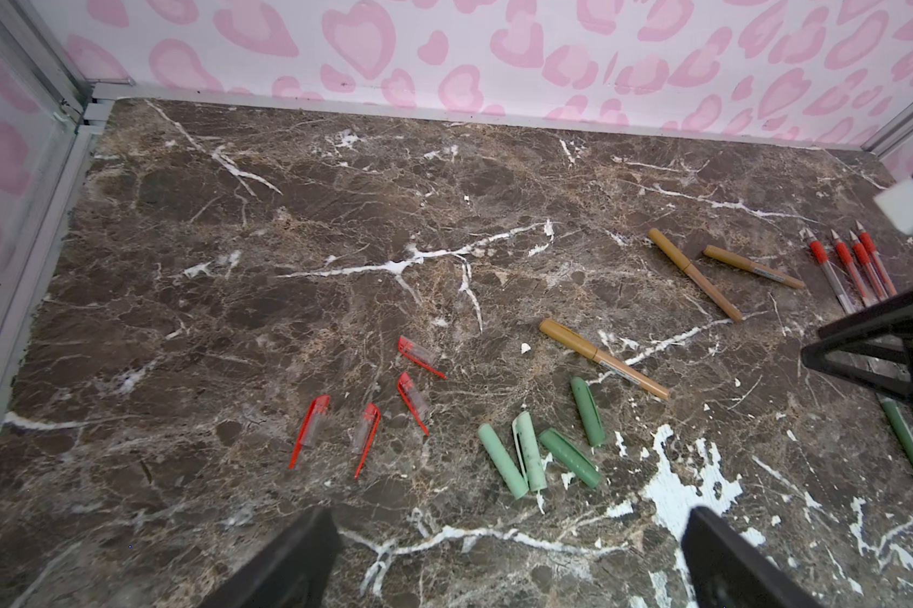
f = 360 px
Q1. Is the green pen cap at (568, 456) less than 400 millimetres from the gripper's fingertips?
A1. Yes.

Q2. Teleop check — nudging the hand 100 millimetres forward, would it still be short of the tan pen at (557, 331)?
A2. Yes.

Q3. What lateral offset separates the tan pen at (557, 331) from the gripper's fingertips? I need it in millimeters. A rough figure will do. Don't use digits.
A3. Fifty-three millimetres to the right.

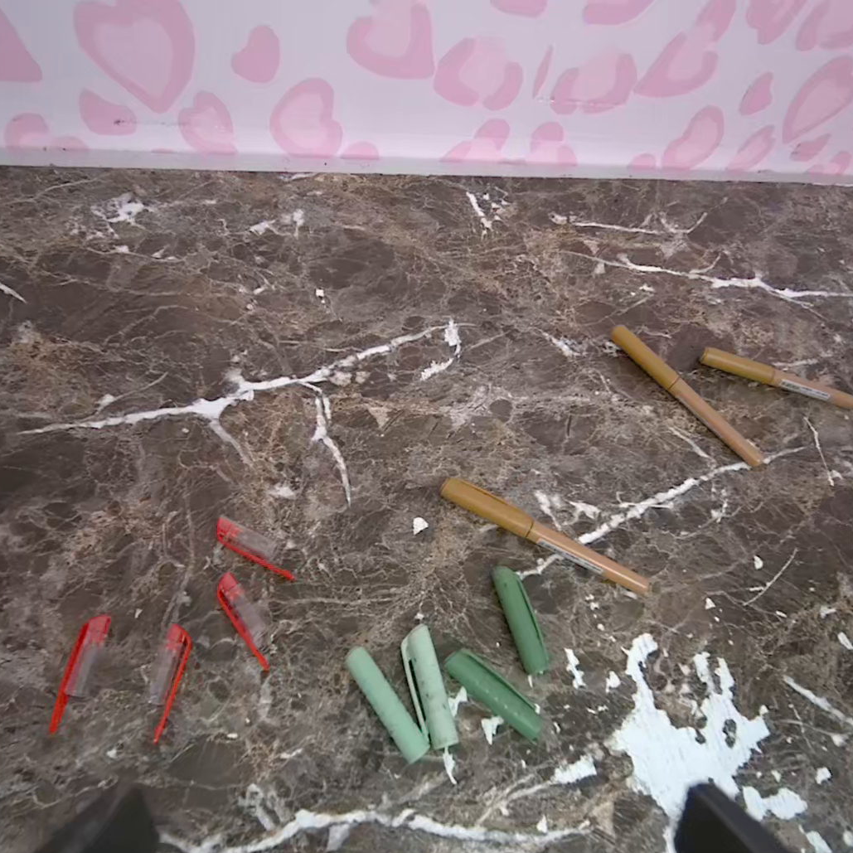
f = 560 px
Q4. Is the green pen cap at (470, 671) less than 500 millimetres from the gripper's fingertips?
A4. Yes.

Q5. Teleop check — nudging the hand 200 millimetres forward, would it still be short of the tan pen at (625, 336)?
A5. Yes.

Q6. What lateral offset separates the tan pen at (625, 336) from the gripper's fingertips? I need it in millimeters. A rough figure will do. Don't use digits.
A6. One hundred sixty-eight millimetres to the right.

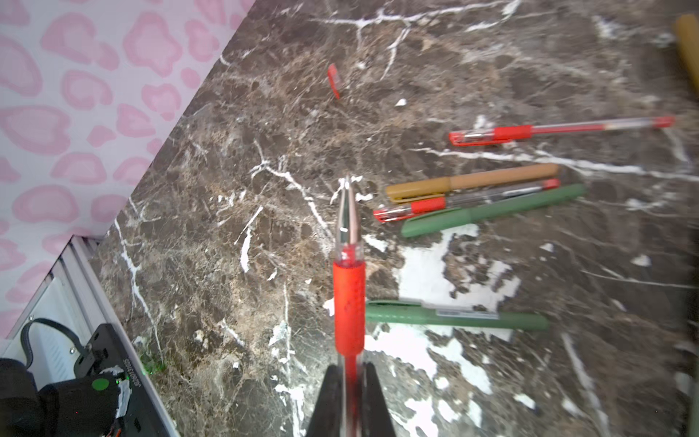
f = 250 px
Q7. Is the tan pen at (409, 192) less than 240 millimetres from the gripper's fingertips?
A7. Yes.

